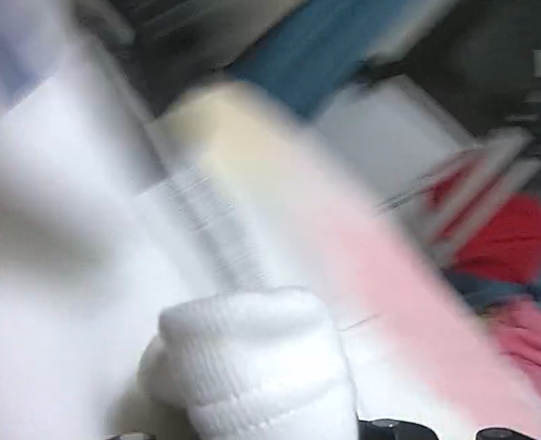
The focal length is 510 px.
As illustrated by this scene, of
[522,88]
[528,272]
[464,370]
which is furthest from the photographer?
[522,88]

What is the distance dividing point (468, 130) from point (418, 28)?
45.1 cm

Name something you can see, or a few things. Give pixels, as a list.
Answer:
- ribbed cuff (267, 389)

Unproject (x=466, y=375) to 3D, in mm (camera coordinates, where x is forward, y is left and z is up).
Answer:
(392, -163, -128)

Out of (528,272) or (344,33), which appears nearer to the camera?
(528,272)

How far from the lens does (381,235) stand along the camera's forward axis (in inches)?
21.95

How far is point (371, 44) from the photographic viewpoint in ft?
5.56

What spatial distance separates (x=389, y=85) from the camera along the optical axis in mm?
1785

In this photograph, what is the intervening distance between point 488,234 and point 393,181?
1.892 ft

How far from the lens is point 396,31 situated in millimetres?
1745

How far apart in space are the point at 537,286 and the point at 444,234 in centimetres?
38.0

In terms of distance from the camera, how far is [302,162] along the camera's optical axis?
58.3 cm

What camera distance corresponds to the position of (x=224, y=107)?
575 mm

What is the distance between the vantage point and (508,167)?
46.71 inches

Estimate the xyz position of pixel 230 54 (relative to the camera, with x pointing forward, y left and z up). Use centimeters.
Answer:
(147.4, 12.3, 49.3)

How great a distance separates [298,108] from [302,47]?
0.784ft

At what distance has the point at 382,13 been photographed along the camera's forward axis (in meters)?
1.69

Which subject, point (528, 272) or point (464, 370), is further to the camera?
point (528, 272)
